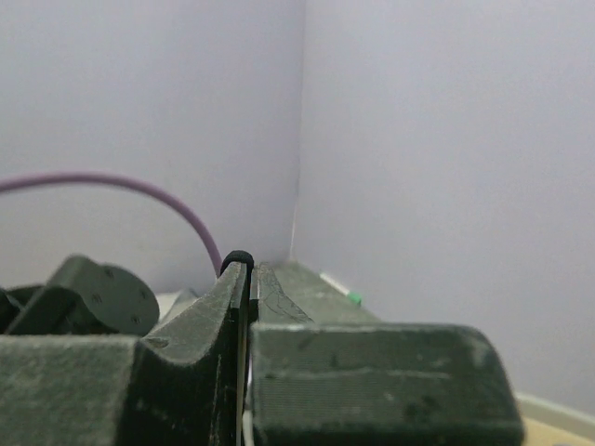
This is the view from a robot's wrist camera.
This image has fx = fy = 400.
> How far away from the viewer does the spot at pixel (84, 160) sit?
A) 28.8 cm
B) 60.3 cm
B
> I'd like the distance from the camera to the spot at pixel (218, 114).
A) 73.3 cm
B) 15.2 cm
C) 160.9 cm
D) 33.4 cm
A
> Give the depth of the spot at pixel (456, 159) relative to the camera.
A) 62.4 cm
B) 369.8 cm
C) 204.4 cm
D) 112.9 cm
A
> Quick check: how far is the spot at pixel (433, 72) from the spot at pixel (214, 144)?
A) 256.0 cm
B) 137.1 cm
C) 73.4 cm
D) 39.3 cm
D
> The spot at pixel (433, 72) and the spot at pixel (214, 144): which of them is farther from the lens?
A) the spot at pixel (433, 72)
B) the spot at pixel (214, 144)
B
